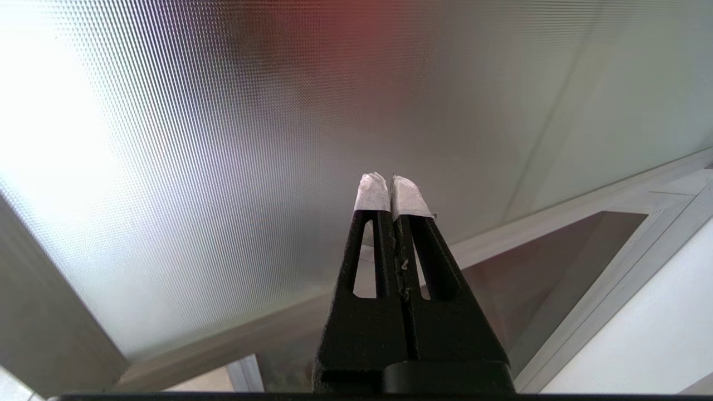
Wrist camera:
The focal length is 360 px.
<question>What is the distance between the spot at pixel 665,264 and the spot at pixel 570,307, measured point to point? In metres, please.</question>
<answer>0.140</answer>
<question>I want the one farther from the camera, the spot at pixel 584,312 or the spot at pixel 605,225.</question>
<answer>spot at pixel 584,312</answer>
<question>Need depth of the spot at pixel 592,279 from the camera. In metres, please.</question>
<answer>0.510</answer>
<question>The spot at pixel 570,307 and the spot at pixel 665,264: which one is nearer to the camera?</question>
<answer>spot at pixel 665,264</answer>
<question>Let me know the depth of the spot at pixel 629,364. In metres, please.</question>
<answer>0.538</answer>
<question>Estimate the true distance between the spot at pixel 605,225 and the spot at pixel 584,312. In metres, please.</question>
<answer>0.187</answer>
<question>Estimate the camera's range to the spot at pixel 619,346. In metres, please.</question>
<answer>0.557</answer>
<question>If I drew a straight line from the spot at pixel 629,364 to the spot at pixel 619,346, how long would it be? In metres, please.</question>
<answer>0.028</answer>
